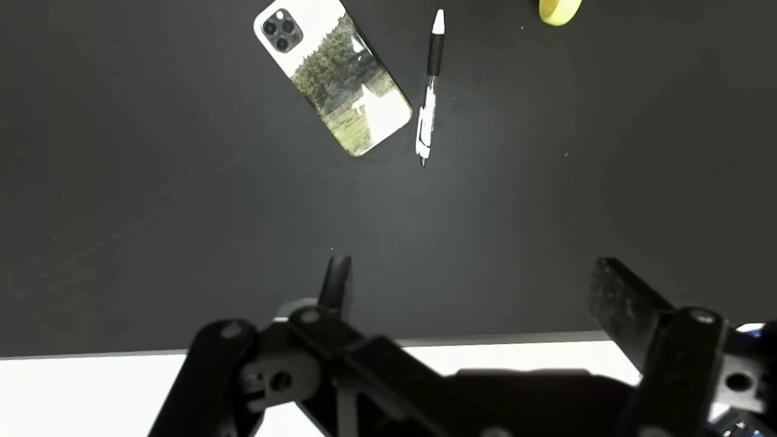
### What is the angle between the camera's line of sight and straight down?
approx. 25°

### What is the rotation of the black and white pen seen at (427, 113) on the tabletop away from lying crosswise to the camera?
approx. 85°

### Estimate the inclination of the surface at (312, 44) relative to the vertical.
approx. 88°

